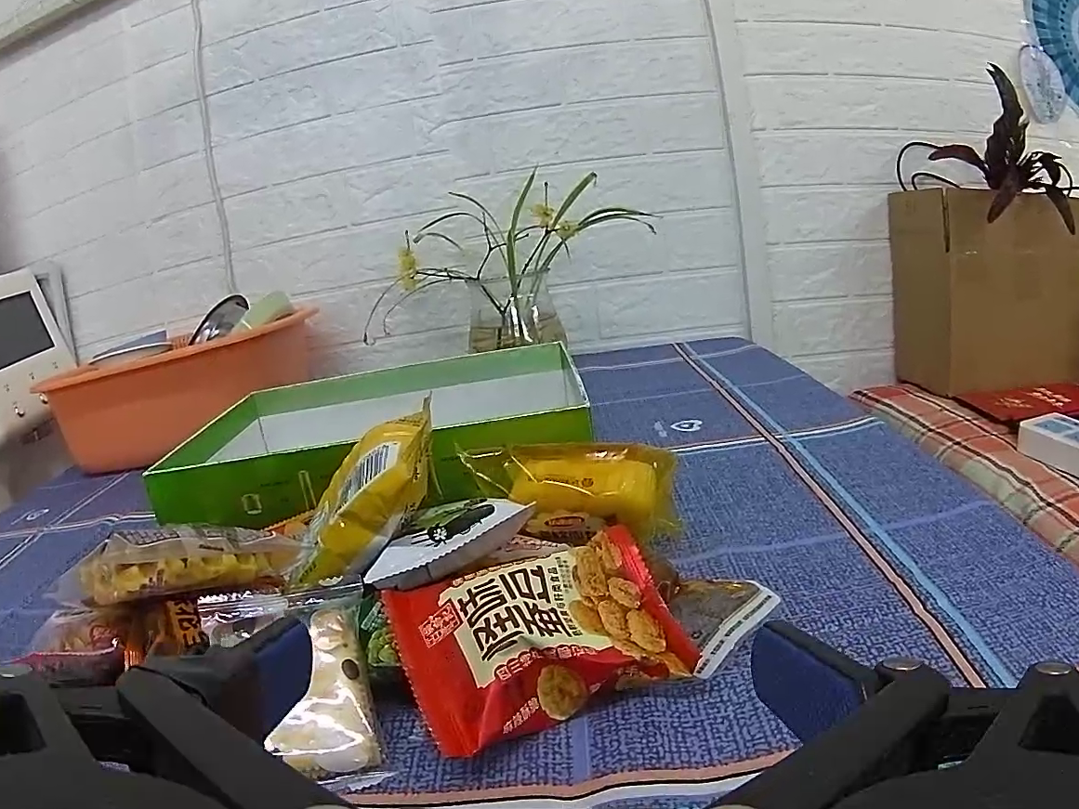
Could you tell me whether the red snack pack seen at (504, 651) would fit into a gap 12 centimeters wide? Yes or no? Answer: yes
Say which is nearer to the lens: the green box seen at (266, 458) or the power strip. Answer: green box
